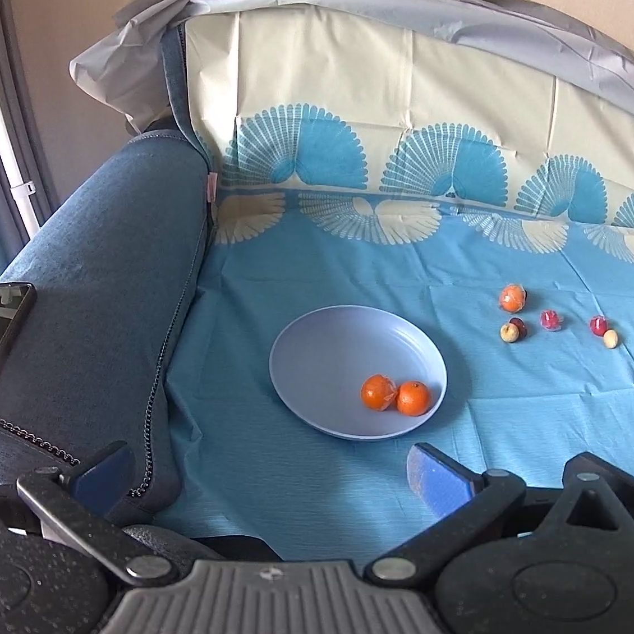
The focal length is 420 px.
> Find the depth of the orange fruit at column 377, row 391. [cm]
The orange fruit at column 377, row 391 has a depth from the camera of 42 cm.
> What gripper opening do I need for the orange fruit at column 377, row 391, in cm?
The true width of the orange fruit at column 377, row 391 is 4 cm.
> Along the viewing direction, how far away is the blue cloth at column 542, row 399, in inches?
The camera sees the blue cloth at column 542, row 399 at a depth of 17 in.
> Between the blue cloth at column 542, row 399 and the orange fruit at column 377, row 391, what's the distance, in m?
As the crow flies, the blue cloth at column 542, row 399 to the orange fruit at column 377, row 391 is 0.22 m.
